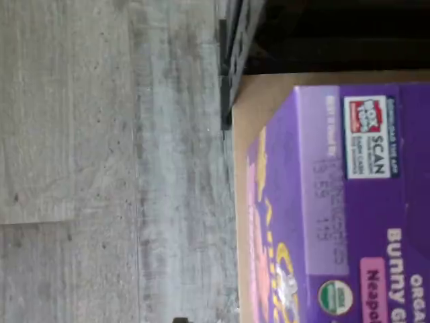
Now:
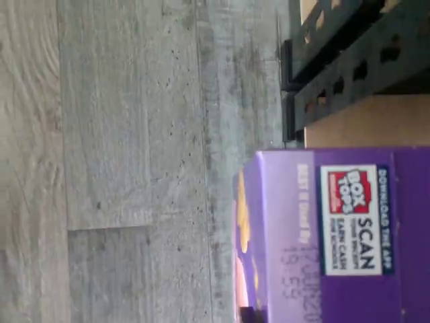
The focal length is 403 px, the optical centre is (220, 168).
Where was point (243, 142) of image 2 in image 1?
[178, 129]
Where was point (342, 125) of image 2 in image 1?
[272, 103]
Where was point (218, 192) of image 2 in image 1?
[150, 184]
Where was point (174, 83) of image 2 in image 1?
[103, 66]
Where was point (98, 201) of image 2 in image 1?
[16, 193]
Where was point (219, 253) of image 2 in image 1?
[149, 250]
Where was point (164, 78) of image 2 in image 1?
[92, 61]
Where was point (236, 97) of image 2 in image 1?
[171, 82]
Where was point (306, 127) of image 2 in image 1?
[233, 106]
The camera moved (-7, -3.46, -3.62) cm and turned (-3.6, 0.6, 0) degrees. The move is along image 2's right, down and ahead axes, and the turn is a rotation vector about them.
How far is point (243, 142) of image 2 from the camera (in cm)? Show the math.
Same point in image 1: (178, 129)
Lens distortion: small
With the camera's turn undone = (178, 129) rotated by (3.6, -0.6, 0) degrees = (173, 103)
Parallax in x = 173 − 243 = -70 px
Pixels from centre = 173 − 220 = -47 px
Depth = (focal length × move right − pixels from centre × move ahead) ÷ parallax = (403 × (-7) − (-47) × (-3.62)) ÷ (-70) = (-2821 − 170.14) ÷ (-70) = -2991.14 ÷ (-70) = 42.7 cm
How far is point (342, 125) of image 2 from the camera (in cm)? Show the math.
Same point in image 1: (272, 103)
Lens distortion: small
With the camera's turn undone = (272, 103) rotated by (3.6, -0.6, 0) degrees = (268, 77)
Parallax in x = 268 − 342 = -74 px
Pixels from centre = 268 − 220 = 48 px
Depth = (focal length × move right − pixels from centre × move ahead) ÷ parallax = (403 × (-7) − 48 × (-3.62)) ÷ (-74) = (-2821 − (-173.76)) ÷ (-74) = -2647.24 ÷ (-74) = 35.8 cm
